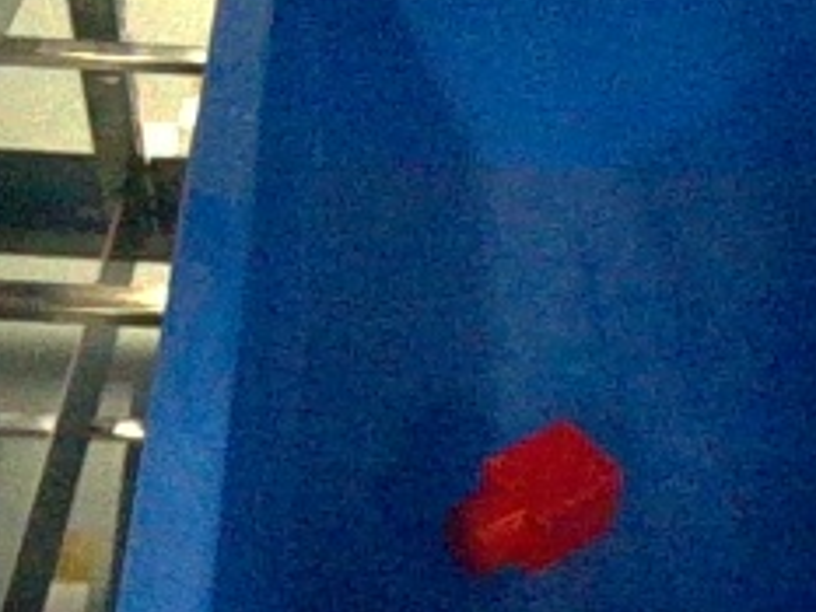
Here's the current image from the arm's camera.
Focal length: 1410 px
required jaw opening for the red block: 1.7 inches
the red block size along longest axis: 2.5 inches
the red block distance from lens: 18.4 inches
